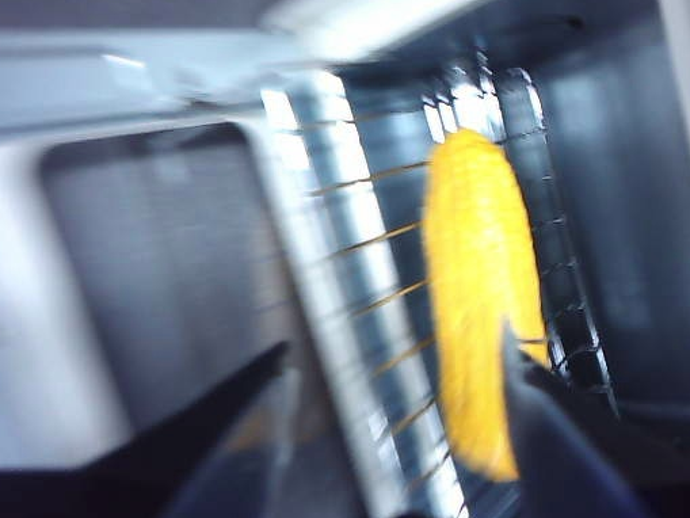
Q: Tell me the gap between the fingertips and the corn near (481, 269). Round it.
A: about 4 inches
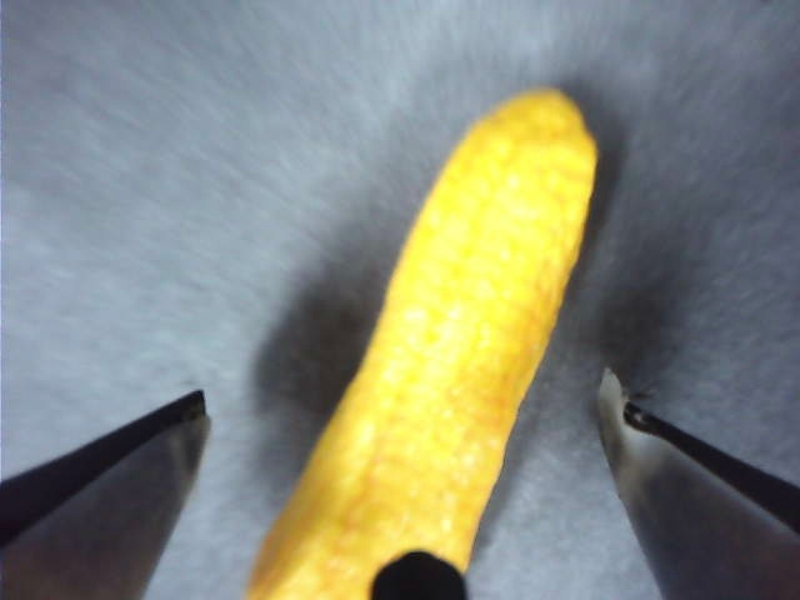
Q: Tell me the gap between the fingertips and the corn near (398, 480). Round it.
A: about 1 inch
